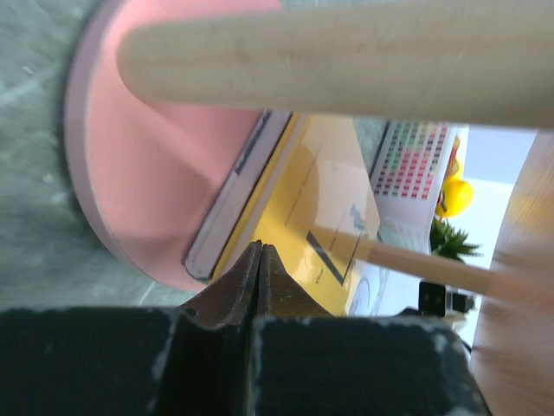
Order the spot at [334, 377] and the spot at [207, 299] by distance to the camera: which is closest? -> The spot at [334, 377]
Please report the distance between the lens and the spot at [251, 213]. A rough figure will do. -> 178 mm
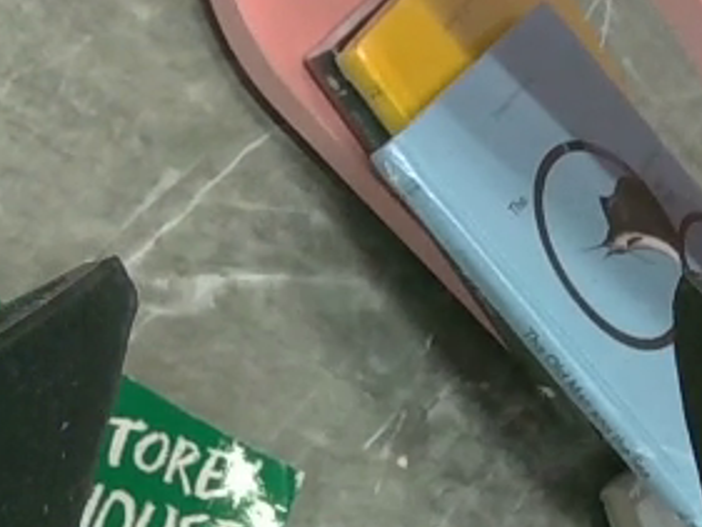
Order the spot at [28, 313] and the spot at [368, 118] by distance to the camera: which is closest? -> The spot at [28, 313]
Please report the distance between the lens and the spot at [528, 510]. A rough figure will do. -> 483 mm
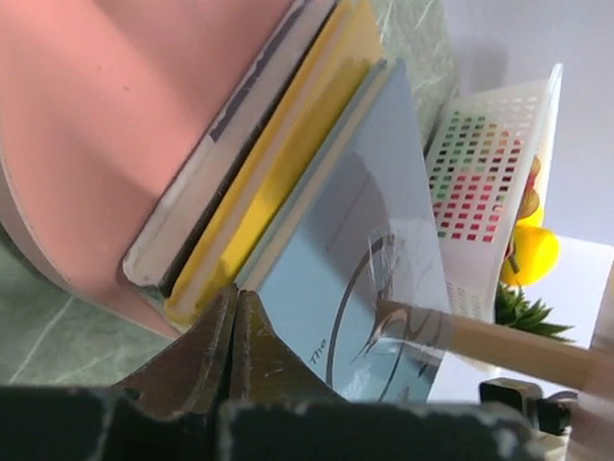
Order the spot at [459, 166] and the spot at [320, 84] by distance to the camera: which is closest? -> The spot at [320, 84]
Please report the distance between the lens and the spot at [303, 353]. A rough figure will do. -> 190 mm
